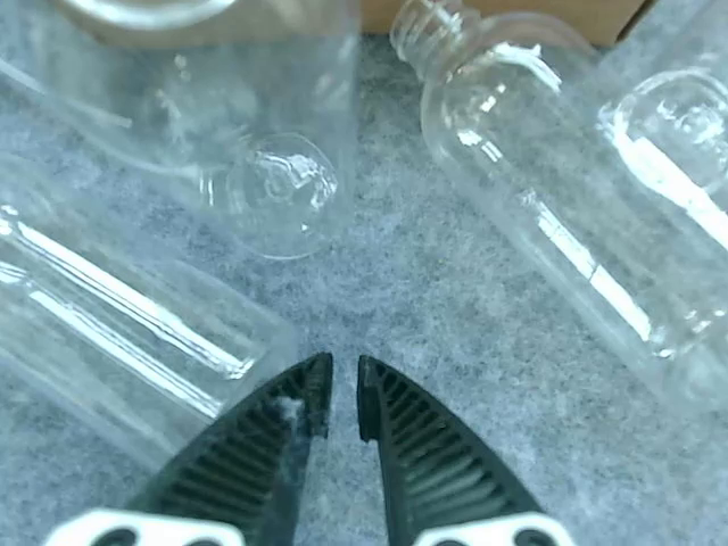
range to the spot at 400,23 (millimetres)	143
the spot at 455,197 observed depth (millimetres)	142
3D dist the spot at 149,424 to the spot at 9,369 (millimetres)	42
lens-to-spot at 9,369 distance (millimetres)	138
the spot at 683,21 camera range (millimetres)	147
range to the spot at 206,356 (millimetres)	137
